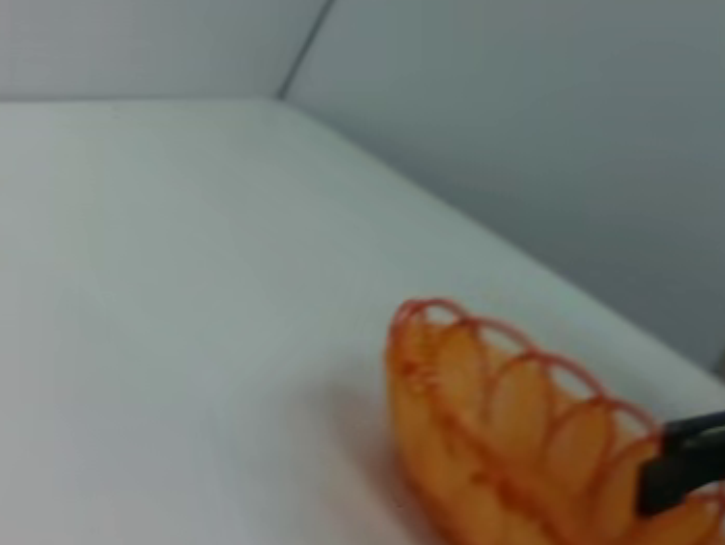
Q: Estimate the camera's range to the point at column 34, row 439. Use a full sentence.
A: By my estimate, the point at column 34, row 439 is 15.5 inches from the camera.
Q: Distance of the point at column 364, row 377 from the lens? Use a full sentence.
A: The camera sees the point at column 364, row 377 at a depth of 22.0 inches.
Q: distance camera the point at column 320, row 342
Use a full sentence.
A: In this image, the depth of the point at column 320, row 342 is roughly 22.4 inches.
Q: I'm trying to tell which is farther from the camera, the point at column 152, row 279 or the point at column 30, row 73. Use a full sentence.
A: Between the point at column 152, row 279 and the point at column 30, row 73, the object deeper in the scene is the point at column 30, row 73.
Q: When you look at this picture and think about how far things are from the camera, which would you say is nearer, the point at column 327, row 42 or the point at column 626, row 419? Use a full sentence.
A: The nearer to the camera, of the point at column 327, row 42 and the point at column 626, row 419, is the point at column 626, row 419.
